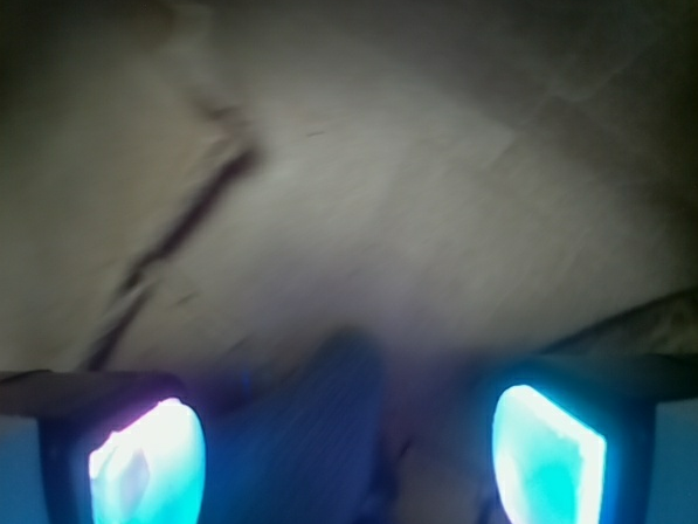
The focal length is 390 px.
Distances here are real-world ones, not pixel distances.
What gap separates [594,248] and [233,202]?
0.084 metres

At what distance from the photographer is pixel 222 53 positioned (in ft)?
0.266

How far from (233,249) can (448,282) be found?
1.95 inches

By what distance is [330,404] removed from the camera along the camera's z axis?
90 mm

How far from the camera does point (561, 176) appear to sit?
3.47 inches

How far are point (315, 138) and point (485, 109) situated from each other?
39 millimetres

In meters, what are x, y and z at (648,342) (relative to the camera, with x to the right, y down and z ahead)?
(0.074, 0.020, 0.093)

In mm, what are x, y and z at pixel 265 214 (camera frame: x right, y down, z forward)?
(-18, -11, 85)

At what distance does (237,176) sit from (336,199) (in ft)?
0.073

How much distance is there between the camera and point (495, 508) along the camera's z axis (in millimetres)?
96

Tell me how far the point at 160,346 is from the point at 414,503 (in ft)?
0.238

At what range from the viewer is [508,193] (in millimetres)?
89

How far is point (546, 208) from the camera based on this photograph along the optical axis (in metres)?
0.089

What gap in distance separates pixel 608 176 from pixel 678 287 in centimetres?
3.4

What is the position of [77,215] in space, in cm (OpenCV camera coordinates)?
(-6.0, -1.0, 8.1)

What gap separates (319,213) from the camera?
0.086 metres

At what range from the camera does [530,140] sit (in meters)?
0.087

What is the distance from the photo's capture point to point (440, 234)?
8.9 centimetres
